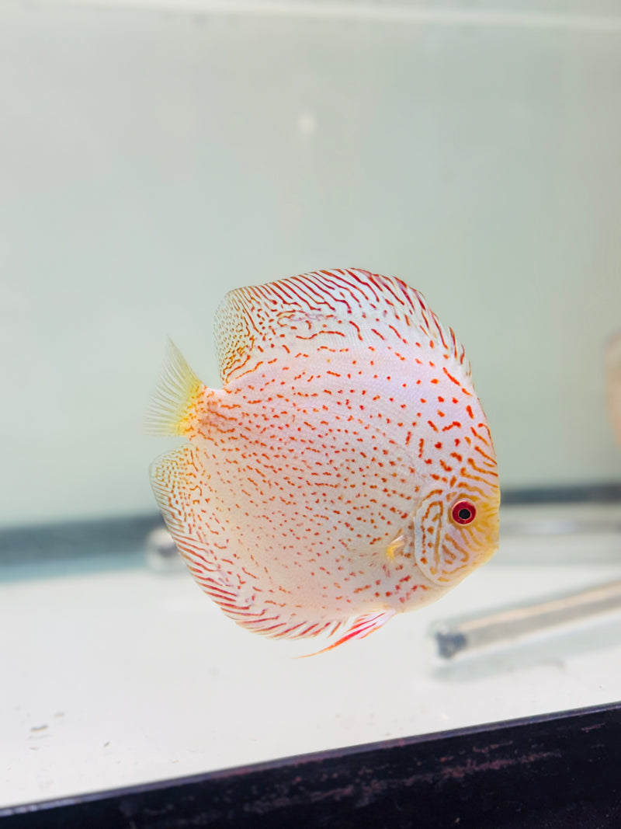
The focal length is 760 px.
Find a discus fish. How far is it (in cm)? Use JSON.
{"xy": [326, 458], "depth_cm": 24.9}
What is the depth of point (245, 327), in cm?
26.9
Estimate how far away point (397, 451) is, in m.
0.245
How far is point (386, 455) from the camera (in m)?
0.245
